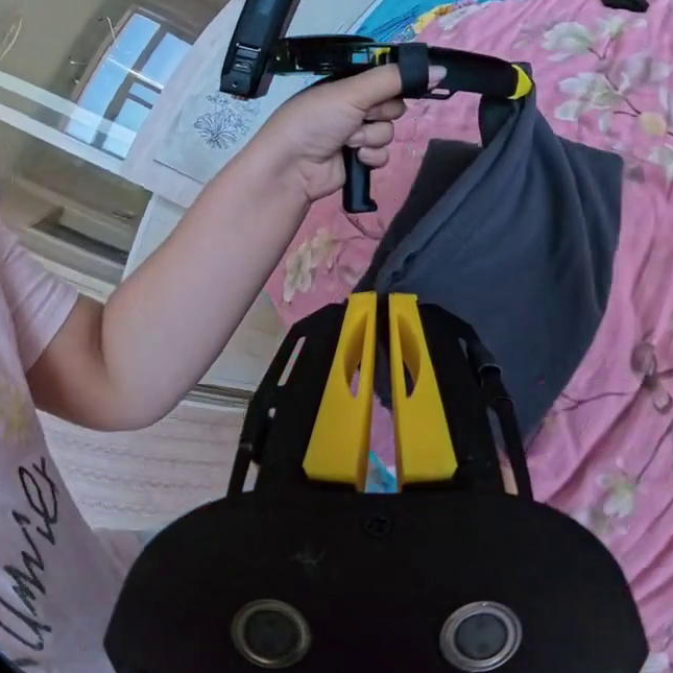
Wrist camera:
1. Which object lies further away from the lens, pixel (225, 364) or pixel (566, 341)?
pixel (225, 364)
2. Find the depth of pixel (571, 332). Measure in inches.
7.0
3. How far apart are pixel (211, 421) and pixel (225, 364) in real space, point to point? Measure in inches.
13.0
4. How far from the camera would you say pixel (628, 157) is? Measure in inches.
5.7
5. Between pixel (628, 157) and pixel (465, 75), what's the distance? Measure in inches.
7.8
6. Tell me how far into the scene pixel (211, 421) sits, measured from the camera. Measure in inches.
61.8
